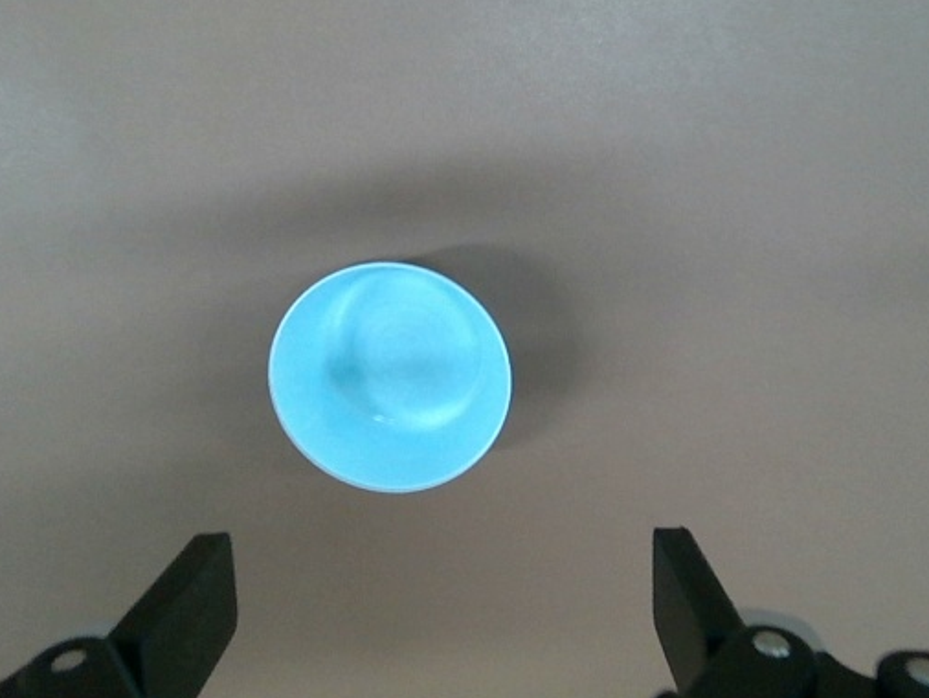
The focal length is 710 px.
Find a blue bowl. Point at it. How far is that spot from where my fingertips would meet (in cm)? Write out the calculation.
Where the fingertips would meet: pixel (444, 544), depth: about 16.4 cm
Blue bowl: pixel (390, 366), depth: about 39.9 cm
Forward = object depth - fingertip depth = 39.9 - 16.4 = 23.5 cm
Right of the fingertips: about -4.6 cm
Down from the fingertips: about -1.4 cm
Straight-line distance = sqrt(forward^2 + right^2 + down^2) = sqrt(23.5^2 + (-4.6)^2 + (-1.4)^2) = 24.0 cm
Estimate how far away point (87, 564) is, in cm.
43.9
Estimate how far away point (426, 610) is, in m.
0.439
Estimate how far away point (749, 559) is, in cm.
42.2
